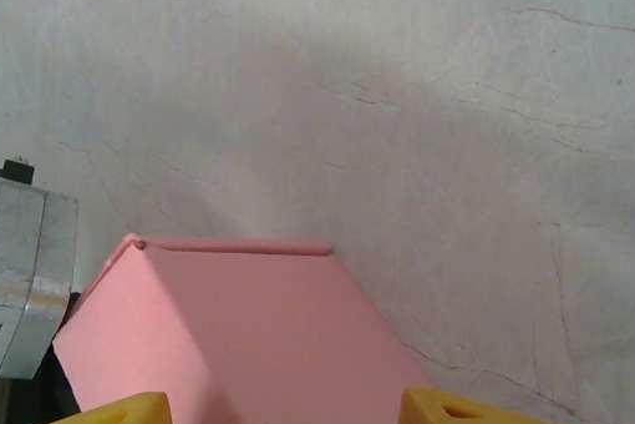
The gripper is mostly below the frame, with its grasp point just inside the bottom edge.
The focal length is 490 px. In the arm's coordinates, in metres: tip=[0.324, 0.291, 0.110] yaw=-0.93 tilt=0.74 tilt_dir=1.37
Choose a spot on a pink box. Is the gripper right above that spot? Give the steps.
Pink box: pixel (283, 372)
Where the gripper would land: (423, 346)
Error right in the image: about -0.017 m
Error up in the image: about 0.001 m
Image right, in the arm's axes = (cos(yaw), sin(yaw)) = (cos(-0.93), sin(-0.93)) = (0.598, -0.802)
Image up, in the arm's axes = (-sin(yaw), cos(yaw)) = (0.802, 0.598)
Move = error right * image right + error up * image up = -0.017 * (0.598, -0.802) + 0.001 * (0.802, 0.598) = (-0.009, 0.014) m
New position = tip + move = (0.324, 0.291) + (-0.009, 0.014) = (0.315, 0.305) m
Length of the move = sqrt((-0.009)^2 + 0.014^2) = 0.017 m
Lined up (within 0.02 m)? 0.017 < 0.02, so yes
